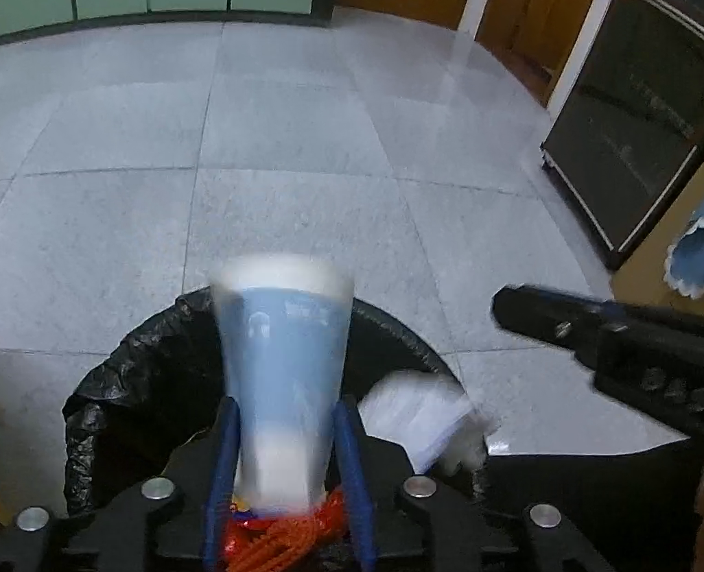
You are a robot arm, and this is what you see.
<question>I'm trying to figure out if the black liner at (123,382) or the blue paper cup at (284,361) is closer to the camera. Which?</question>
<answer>The blue paper cup.</answer>
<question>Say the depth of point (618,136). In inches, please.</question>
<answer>37.0 in.</answer>
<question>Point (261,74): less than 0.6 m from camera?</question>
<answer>No.</answer>
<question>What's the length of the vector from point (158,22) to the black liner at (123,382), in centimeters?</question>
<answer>183.8 cm.</answer>
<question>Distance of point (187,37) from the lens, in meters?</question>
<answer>1.370 m.</answer>
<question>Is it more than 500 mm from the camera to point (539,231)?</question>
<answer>Yes.</answer>
